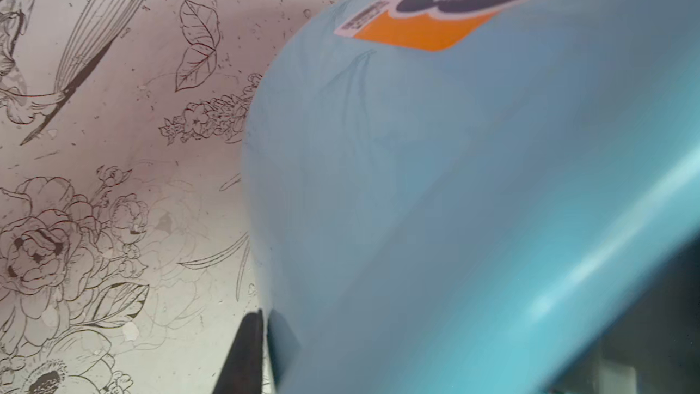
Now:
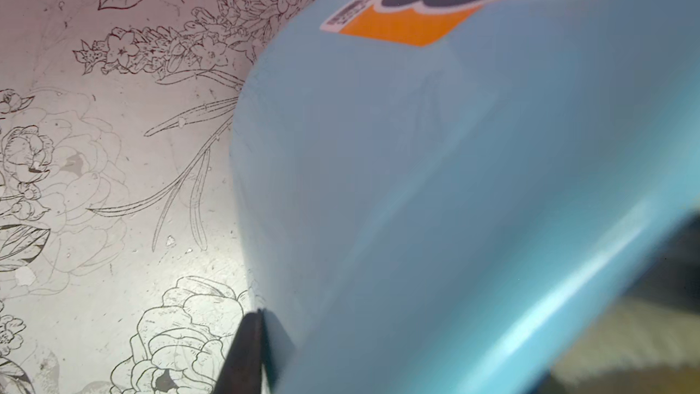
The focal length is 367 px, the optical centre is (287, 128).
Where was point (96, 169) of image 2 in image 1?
[182, 226]
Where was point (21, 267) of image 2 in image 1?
[127, 322]
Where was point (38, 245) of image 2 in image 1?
[140, 301]
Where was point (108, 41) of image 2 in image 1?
[184, 115]
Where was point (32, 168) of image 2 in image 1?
[132, 231]
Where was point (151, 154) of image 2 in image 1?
[226, 207]
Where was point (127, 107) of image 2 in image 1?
[204, 168]
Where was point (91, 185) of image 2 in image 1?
[179, 241]
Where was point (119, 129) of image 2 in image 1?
[198, 188]
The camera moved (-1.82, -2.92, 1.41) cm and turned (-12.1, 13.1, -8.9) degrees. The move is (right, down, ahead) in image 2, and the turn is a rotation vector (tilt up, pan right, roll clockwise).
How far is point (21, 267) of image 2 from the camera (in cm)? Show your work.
Match in image 1: (127, 322)
Lens distortion: small, but non-square pixels can throw off triangulation
Estimated depth ≈ 22.5 cm
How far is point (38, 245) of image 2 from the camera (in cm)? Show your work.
Match in image 1: (140, 301)
Lens distortion: small, but non-square pixels can throw off triangulation
Estimated depth ≈ 22.6 cm
